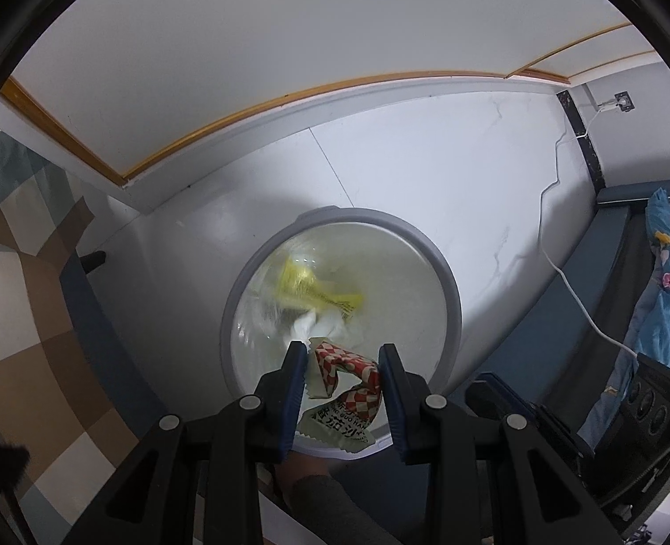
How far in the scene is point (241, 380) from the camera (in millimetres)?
180

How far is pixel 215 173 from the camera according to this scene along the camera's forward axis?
0.372m

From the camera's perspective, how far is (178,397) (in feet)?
1.163

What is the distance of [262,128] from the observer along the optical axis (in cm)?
31.9

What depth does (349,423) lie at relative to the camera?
100 millimetres

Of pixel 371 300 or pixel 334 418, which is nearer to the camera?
pixel 334 418

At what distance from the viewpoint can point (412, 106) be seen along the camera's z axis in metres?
0.467

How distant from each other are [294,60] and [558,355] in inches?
23.69

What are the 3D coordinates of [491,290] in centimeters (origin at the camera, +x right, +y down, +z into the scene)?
(34.6, 3.7, 53.0)

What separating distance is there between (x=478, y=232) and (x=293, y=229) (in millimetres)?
476

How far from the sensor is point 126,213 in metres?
0.327

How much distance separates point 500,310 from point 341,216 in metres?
0.528

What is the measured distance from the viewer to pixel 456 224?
501mm

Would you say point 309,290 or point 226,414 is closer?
point 226,414

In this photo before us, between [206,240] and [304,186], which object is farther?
[304,186]

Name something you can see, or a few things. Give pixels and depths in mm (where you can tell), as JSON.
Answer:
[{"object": "white cable", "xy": [563, 274]}, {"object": "round grey-rimmed trash bin", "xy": [447, 293], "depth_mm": 226}, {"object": "patterned cushion", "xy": [664, 293]}, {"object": "checkered cloth", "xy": [28, 293]}, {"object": "yellow wrapper", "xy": [314, 293], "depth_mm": 343}, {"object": "red-and-white checkered snack wrapper", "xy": [346, 372], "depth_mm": 109}]

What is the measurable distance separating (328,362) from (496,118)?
0.769 m

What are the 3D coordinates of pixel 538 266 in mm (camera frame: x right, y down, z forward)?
(549, -22, 588)
